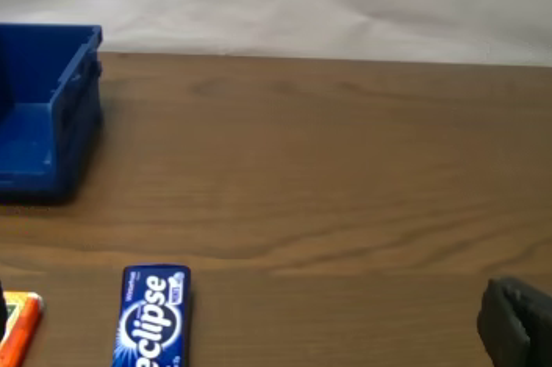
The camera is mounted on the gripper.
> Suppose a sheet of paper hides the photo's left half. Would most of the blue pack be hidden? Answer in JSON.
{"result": "yes"}
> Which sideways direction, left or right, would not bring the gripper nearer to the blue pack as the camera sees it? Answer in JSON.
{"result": "right"}
